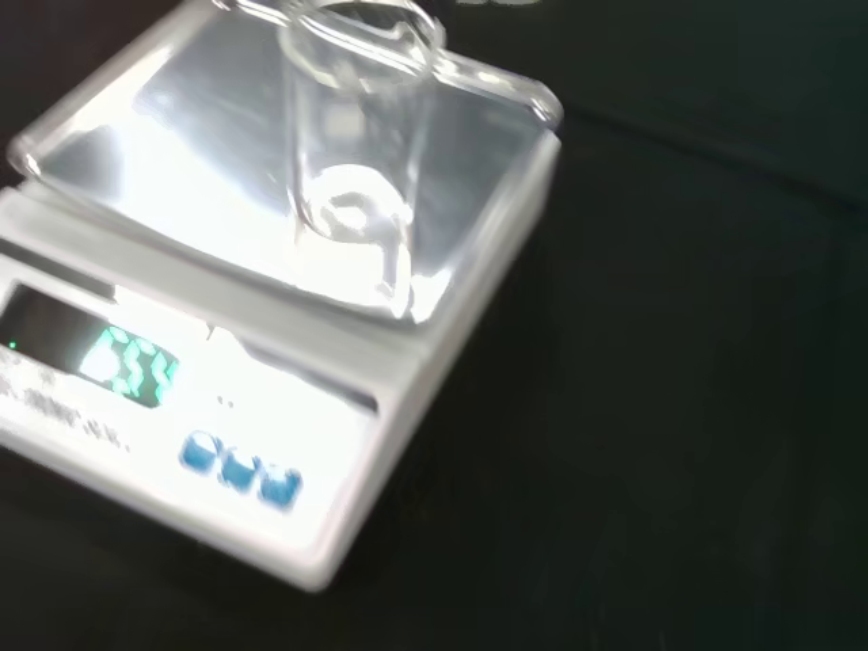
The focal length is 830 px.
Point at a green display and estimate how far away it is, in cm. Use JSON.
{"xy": [49, 331], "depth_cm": 31.9}
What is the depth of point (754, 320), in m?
0.42
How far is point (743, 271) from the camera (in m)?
0.44
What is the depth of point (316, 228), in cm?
32.6
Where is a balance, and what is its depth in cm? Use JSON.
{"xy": [242, 400], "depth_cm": 30.5}
